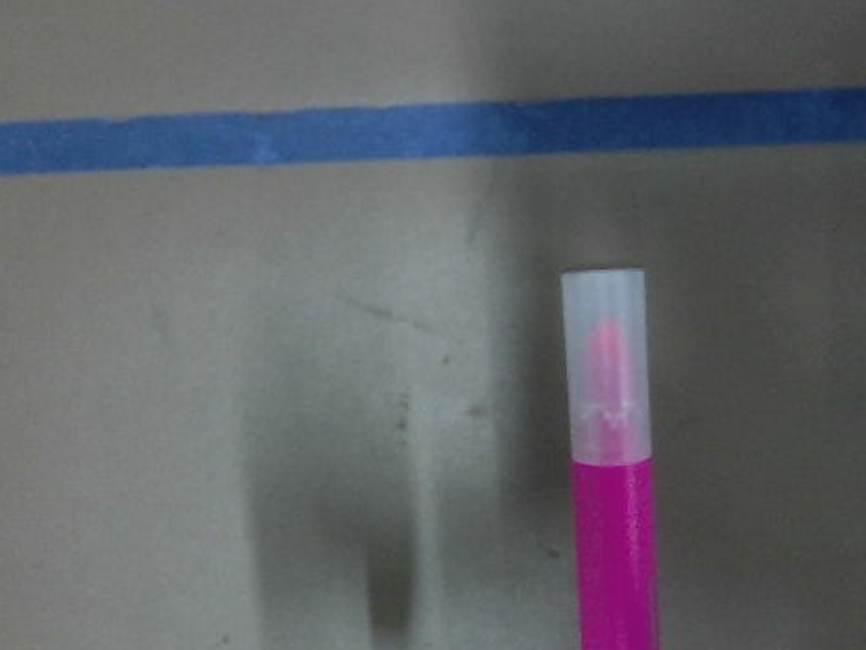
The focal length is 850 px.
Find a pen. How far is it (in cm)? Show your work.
Position in the image: (604, 298)
Edge pixels: (578, 556), (654, 552)
Apparent span = √((654 − 578)² + (556 − 552)²) = 76 px
Real span ≈ 1.5 cm
Distance = focal length × real span ÷ apparent span = 850 × 1.5 ÷ 76 = 16.8 cm
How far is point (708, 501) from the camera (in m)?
0.17
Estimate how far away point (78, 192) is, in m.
0.16
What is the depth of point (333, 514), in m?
0.17
